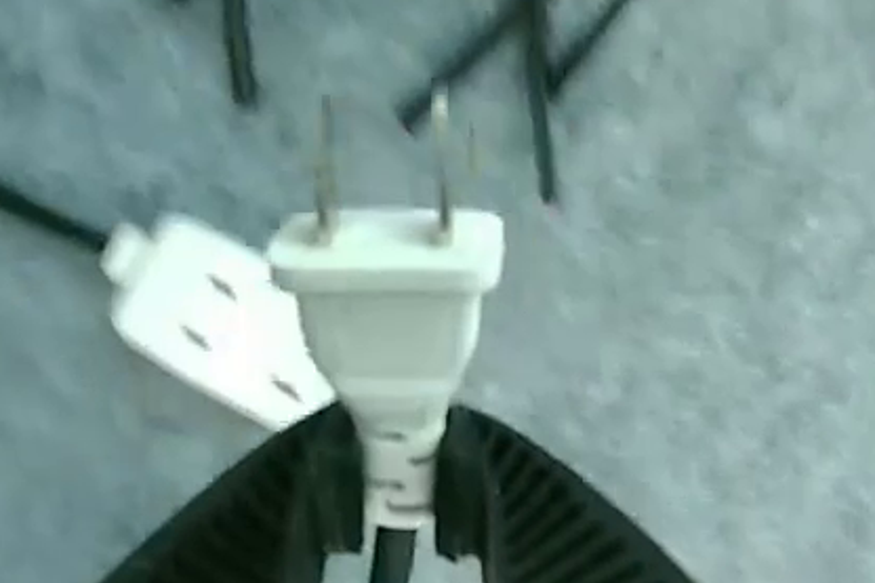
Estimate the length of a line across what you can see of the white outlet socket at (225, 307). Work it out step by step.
Real span ≈ 3.2 cm
Endpoints: (183, 381), (258, 252)
Apparent span = √((258 − 183)² + (381 − 252)²) = 149 px
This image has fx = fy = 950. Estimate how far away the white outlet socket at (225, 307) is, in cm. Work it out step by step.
Distance from the camera = focal length × real span / apparent span = 950 × 3.2 / 149 = 20.4 cm
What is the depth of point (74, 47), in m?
0.214
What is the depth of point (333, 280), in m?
0.108
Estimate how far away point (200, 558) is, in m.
0.095
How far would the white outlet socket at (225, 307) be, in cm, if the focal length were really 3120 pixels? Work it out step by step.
Distance from the camera = focal length × real span / apparent span = 3120 × 3.2 / 149 = 67.0 cm
